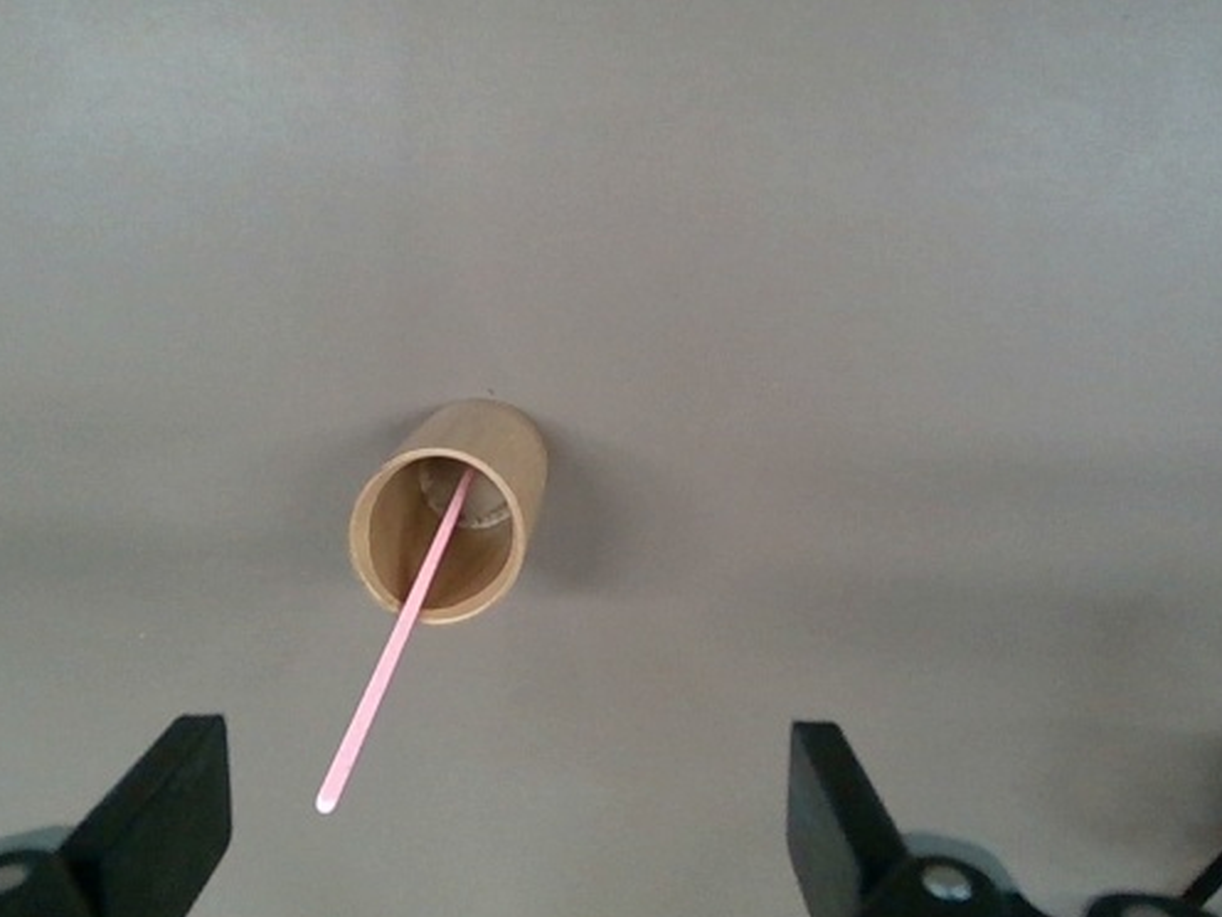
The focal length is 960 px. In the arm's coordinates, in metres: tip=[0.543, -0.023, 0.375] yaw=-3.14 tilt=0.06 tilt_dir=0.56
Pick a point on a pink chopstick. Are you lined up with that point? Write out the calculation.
Pink chopstick: at (390, 669)
Going straight down, the gripper lands at: (593, 402)
Gap right in the image: about -0.078 m
Gap up in the image: about -0.085 m
Image right, in the arm's axes = (cos(yaw), sin(yaw)) = (cos(-3.14), sin(-3.14)) = (-1.000, -0.002)
Image up, in the arm's axes = (-sin(yaw), cos(yaw)) = (0.002, -1.000)
Move = gap right * image right + gap up * image up = -0.078 * (-1.000, -0.002) + (-0.085) * (0.002, -1.000) = (0.078, 0.085) m
New position = tip + move = (0.543, -0.023) + (0.078, 0.085) = (0.621, 0.062) m
Distance to move = sqrt(0.078^2 + 0.085^2) = 0.115 m
Lined up (within 0.02 m)? 0.115 >= 0.02, so no
